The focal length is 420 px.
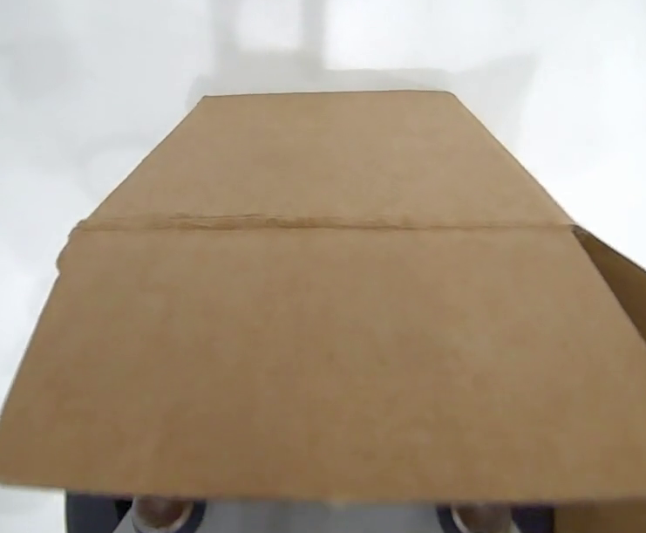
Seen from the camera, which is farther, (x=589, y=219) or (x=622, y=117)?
(x=589, y=219)

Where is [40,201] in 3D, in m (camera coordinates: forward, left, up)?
(0.158, 0.109, 0.024)

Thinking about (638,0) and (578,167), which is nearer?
(638,0)

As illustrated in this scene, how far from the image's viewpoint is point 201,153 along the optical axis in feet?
0.317

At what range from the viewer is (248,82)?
0.423 ft

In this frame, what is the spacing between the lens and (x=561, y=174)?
14.3 cm

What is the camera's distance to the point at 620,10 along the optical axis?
11.0 centimetres

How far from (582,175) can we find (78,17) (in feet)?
0.571

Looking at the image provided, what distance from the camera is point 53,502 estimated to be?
0.296 metres

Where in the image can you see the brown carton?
[330, 333]

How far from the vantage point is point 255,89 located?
13.0cm

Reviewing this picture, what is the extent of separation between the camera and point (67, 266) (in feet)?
0.247

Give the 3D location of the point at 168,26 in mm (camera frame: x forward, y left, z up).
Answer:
(119, 48, 72)

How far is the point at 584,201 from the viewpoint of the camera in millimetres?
148

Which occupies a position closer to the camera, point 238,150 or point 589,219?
point 238,150

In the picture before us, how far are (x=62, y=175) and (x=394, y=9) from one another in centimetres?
12.9

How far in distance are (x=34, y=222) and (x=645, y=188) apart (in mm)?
233
